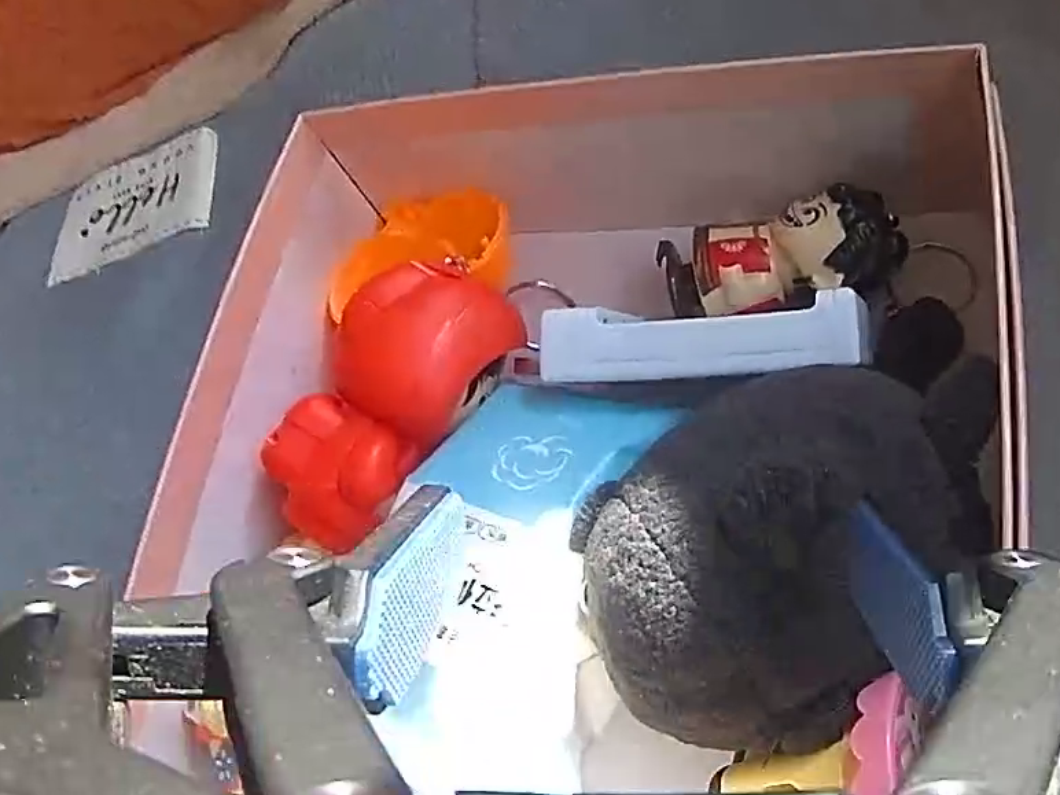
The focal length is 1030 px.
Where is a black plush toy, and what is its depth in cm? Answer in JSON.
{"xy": [750, 573], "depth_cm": 16.5}
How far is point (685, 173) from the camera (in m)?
0.279
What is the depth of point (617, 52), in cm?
35.8
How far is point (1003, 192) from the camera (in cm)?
21.1
